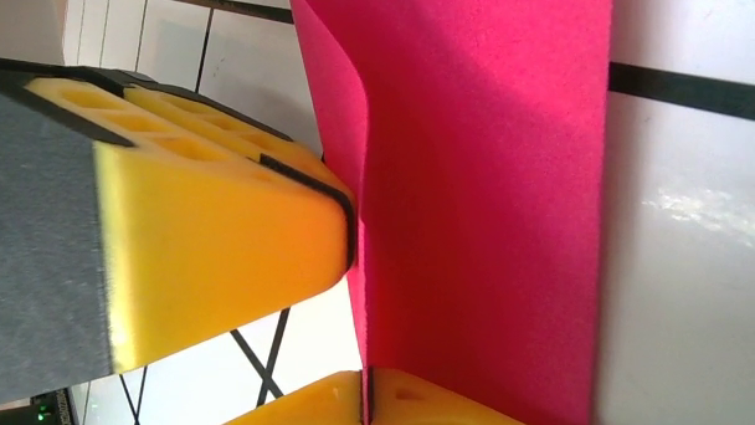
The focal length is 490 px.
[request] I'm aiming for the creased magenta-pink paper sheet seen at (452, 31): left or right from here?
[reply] right
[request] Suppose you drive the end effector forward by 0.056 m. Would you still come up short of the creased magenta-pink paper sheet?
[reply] no
